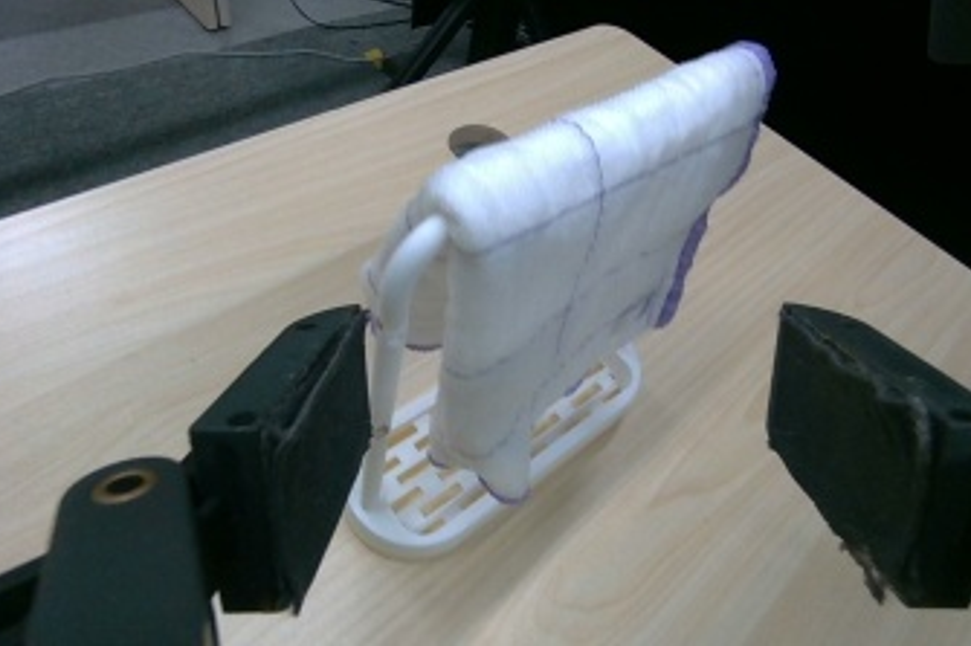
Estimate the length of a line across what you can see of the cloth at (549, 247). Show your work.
True size: about 12.7 cm
Endpoints: (438, 385), (704, 57)
Apparent size = sqrt((704 - 438)^2 + (385 - 57)^2) = 422 px
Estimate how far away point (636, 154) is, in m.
0.165
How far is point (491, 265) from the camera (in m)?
0.141
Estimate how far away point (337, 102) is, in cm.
143.6
